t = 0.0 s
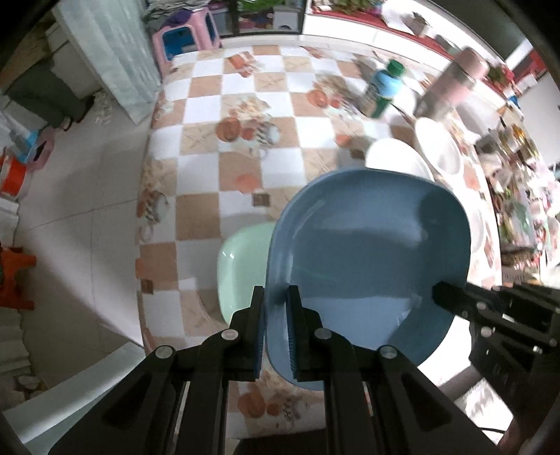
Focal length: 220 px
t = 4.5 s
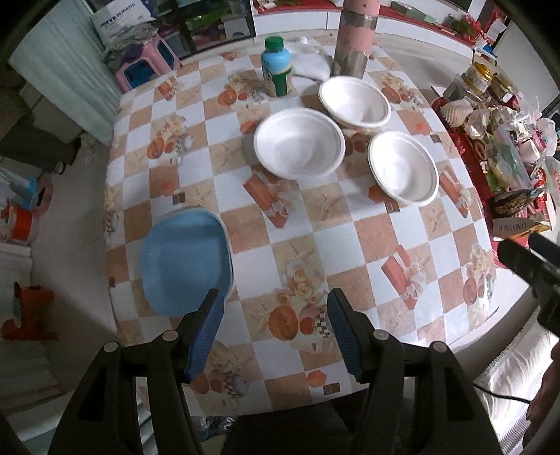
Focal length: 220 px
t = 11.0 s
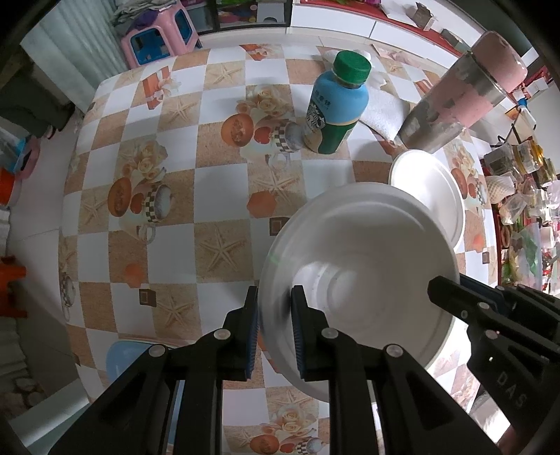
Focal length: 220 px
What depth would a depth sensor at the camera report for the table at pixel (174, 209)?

About 8.8 in.

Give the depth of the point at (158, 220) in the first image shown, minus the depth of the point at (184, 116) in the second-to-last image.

-3.4 in.

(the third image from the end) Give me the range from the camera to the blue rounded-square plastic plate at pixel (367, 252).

About 5.3 in.

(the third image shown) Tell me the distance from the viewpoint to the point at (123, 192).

About 8.8 in.

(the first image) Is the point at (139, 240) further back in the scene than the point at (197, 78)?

No.

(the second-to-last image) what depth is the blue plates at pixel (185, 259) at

About 11.7 in.

